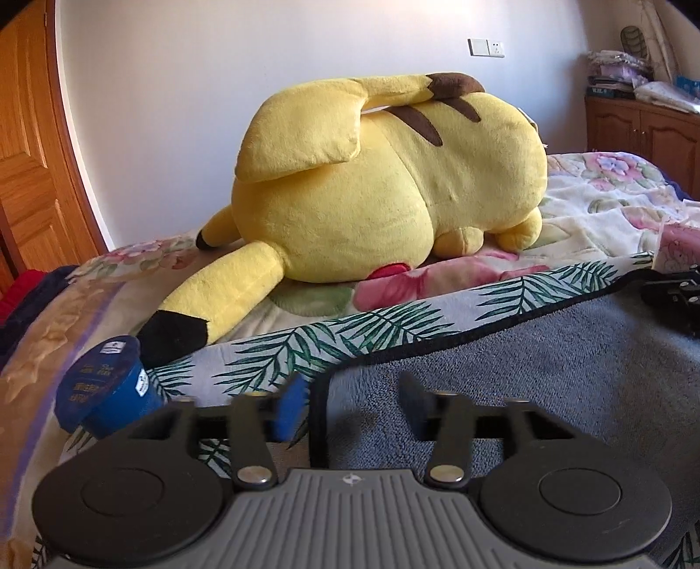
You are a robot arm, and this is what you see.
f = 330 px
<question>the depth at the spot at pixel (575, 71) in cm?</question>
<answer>102.3 centimeters</answer>
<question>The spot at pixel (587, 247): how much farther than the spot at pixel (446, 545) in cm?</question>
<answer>28.6 centimeters</answer>
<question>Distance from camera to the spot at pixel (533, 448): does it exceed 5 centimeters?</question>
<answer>yep</answer>
